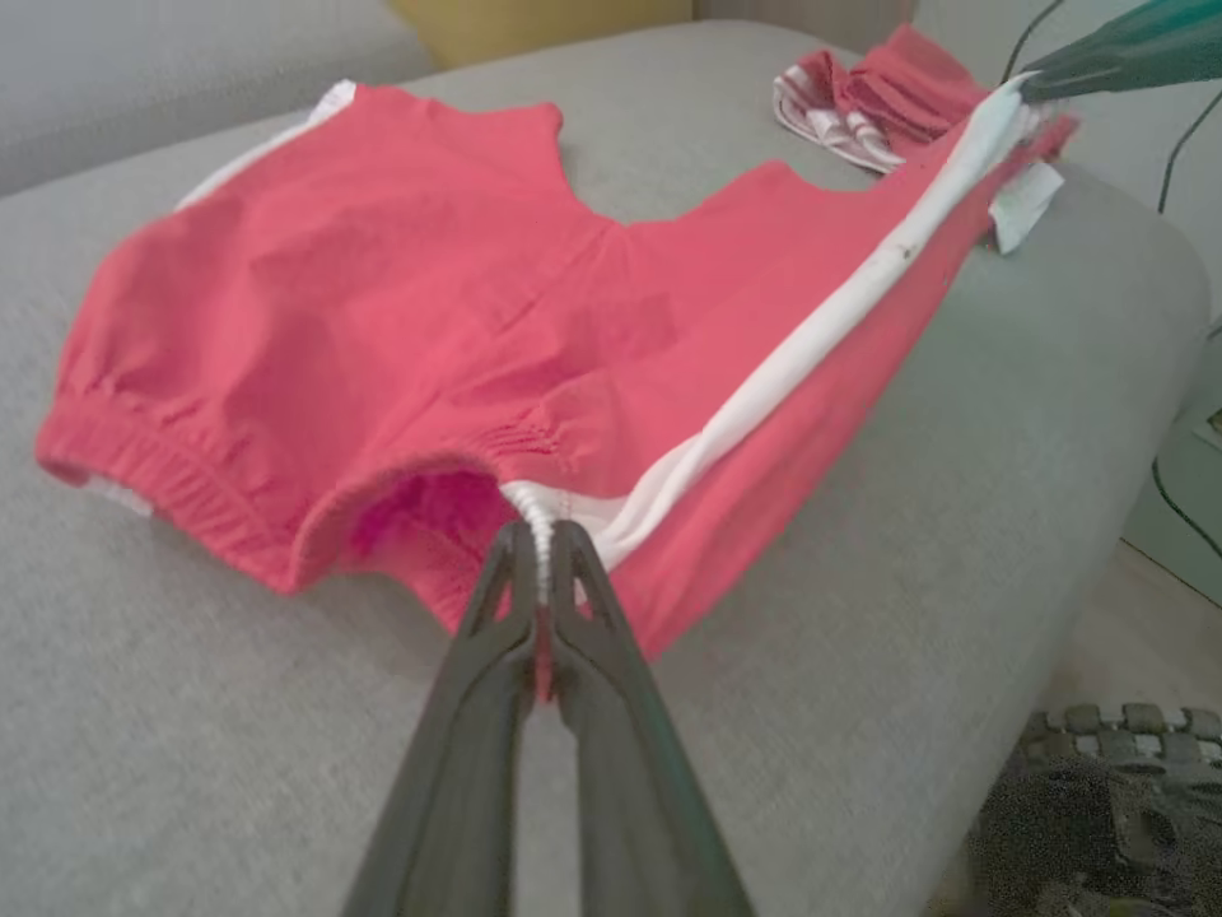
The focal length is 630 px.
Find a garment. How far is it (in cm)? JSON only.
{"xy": [388, 292], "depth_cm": 24.7}
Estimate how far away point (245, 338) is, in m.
0.200
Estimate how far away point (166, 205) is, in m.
0.294
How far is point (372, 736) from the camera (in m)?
0.168
